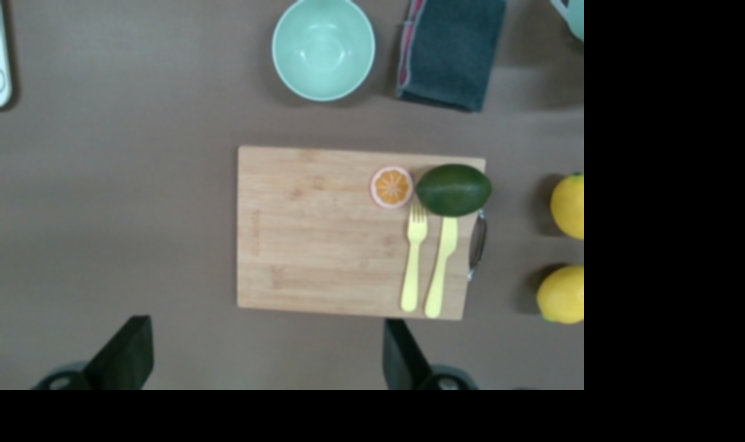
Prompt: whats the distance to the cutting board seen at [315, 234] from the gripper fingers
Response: 38.7 cm.

